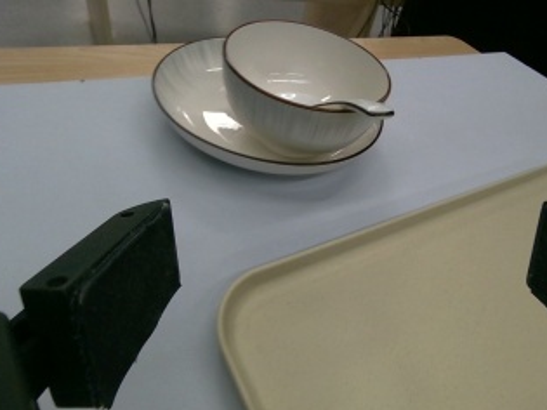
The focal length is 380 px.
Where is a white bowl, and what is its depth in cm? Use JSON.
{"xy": [294, 66], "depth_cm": 29.5}
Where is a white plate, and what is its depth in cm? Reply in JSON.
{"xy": [190, 94], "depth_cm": 30.1}
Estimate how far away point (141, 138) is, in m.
0.273
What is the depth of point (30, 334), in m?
0.059
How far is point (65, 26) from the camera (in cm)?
172.9
